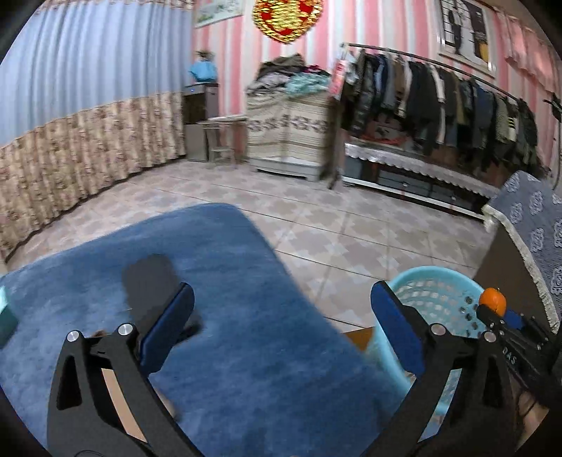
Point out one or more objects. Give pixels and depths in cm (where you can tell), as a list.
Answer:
- blue cloth-covered table (246,281): 27.8 cm
- basket (436,299): 30.8 cm
- orange (492,301)

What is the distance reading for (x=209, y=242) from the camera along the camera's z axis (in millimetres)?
340

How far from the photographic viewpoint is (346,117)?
1.784 meters

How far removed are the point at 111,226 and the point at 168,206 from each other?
50.7cm

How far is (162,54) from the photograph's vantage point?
1765 millimetres

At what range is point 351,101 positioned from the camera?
167.1 centimetres

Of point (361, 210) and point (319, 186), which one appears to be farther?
point (319, 186)

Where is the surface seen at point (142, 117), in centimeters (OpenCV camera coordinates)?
(-165.8, -126.5, 198.1)

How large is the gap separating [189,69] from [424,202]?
3.275 metres

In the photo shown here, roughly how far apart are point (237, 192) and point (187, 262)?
1.531 m

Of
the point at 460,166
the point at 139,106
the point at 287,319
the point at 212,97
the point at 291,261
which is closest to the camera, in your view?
the point at 287,319

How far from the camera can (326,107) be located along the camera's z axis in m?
1.649

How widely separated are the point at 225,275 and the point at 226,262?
2.6 centimetres

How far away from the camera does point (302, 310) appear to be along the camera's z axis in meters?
0.249

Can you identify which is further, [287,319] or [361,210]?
[361,210]

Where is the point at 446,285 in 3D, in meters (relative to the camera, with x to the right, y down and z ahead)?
(0.292, 0.111, 0.291)

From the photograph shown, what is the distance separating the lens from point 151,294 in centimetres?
23.1

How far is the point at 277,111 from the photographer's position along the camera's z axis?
1.784 meters
